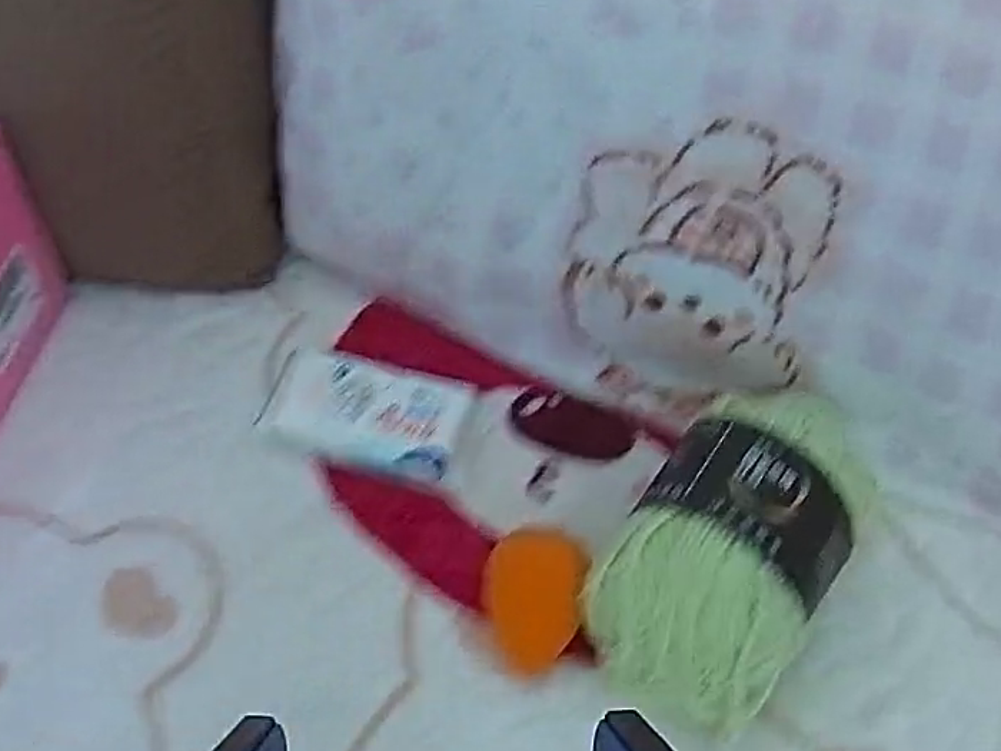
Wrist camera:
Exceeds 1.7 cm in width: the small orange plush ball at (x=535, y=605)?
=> Yes
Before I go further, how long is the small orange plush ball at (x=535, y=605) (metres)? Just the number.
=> 0.053
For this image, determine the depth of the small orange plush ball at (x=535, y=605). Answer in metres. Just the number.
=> 0.375
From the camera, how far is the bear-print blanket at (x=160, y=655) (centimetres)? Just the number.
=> 39.6
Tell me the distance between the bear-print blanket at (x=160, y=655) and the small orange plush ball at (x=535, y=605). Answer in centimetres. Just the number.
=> 14.3
